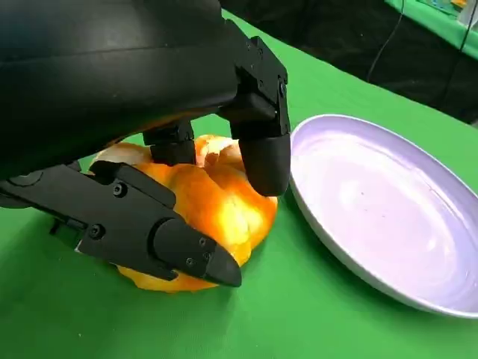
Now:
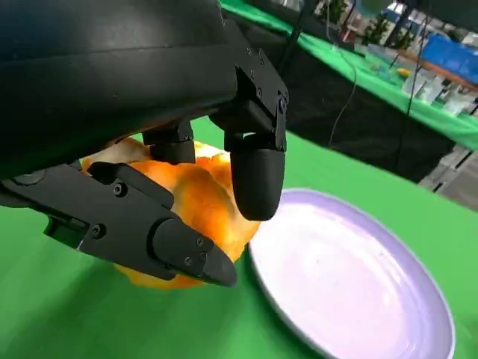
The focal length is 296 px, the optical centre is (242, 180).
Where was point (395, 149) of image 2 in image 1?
[440, 92]
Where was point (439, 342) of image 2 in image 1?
out of view
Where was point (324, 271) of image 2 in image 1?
[368, 204]
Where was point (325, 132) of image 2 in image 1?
[361, 71]
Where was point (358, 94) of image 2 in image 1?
[403, 26]
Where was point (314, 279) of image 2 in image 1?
[358, 211]
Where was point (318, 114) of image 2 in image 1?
[355, 51]
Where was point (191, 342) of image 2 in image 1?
hidden
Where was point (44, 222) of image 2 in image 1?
hidden
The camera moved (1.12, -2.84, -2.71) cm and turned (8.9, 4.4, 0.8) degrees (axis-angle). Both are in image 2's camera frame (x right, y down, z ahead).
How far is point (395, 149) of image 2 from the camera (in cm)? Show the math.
Same point in image 1: (440, 92)
Lens distortion: small
With the camera's turn undone = (440, 92) rotated by (-8.9, -4.4, -0.8) degrees = (402, 141)
Disparity in y = 141 − 149 = -8 px, too small to triangulate
Depth ≈ 96.5 cm
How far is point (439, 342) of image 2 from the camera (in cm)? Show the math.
Same point in image 1: out of view, so can't triangulate
Depth ≈ 23.6 cm
